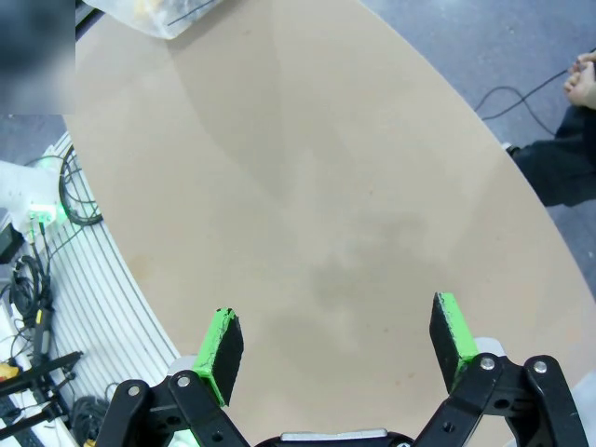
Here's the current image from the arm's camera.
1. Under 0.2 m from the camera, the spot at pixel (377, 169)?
no
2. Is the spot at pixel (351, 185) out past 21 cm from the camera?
yes
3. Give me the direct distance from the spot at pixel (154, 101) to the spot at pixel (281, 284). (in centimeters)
40.2 cm
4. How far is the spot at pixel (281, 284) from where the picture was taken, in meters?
0.492 m
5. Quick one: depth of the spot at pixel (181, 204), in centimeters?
52.6 cm
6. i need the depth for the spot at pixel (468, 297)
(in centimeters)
44.7 cm
